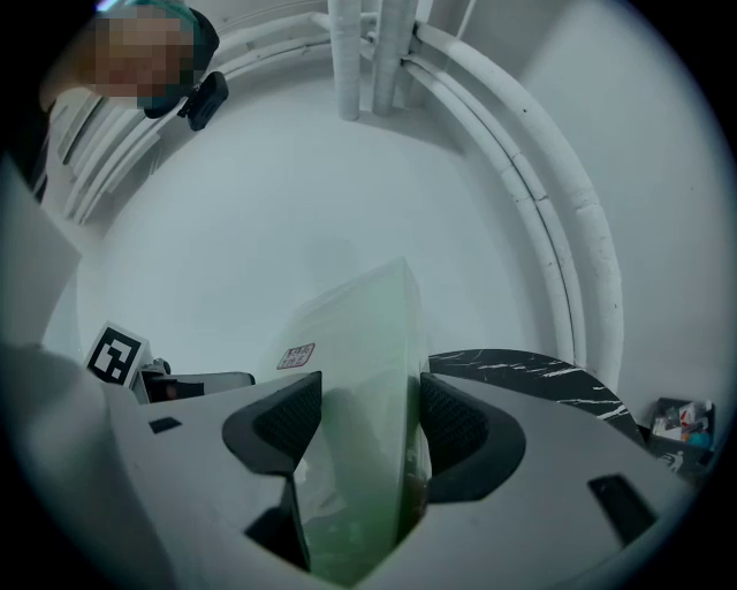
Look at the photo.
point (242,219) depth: 65 cm
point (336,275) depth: 66 cm
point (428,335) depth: 66 cm
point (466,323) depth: 67 cm
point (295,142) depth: 69 cm
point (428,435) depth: 8 cm
